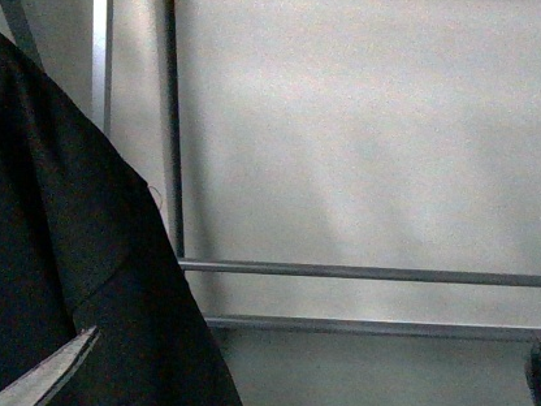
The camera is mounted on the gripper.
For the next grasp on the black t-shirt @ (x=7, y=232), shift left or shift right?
Left

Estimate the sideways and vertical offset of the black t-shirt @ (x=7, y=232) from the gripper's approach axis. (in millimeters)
139 millimetres left; 54 millimetres down

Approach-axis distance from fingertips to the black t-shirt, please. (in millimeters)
Approx. 150 millimetres

